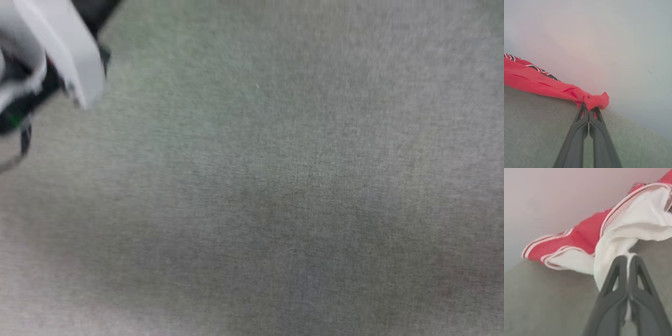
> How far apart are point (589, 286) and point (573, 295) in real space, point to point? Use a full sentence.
Point (573, 295) lies at a distance from point (589, 286) of about 1.9cm.
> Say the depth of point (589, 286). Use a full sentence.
The camera sees point (589, 286) at a depth of 23.2cm.
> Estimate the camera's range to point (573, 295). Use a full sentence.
The camera sees point (573, 295) at a depth of 23.3cm.
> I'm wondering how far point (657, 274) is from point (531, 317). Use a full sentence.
A string stretched from point (531, 317) to point (657, 274) would measure 13.2cm.
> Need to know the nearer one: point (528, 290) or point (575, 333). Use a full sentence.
Between point (528, 290) and point (575, 333), the one more in the foreground is point (575, 333).
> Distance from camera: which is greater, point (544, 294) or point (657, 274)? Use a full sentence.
Measured from the camera, the farther of point (544, 294) and point (657, 274) is point (544, 294).
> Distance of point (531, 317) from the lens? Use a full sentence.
The photo places point (531, 317) at a depth of 23.6cm.
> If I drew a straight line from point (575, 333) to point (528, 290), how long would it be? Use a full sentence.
The vector from point (575, 333) to point (528, 290) has a length of 7.7cm.
